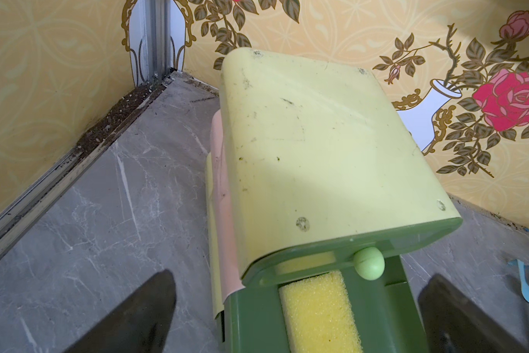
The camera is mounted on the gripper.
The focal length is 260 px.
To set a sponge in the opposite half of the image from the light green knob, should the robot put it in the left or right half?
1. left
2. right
1.
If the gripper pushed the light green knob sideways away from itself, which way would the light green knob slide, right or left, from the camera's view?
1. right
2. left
1.
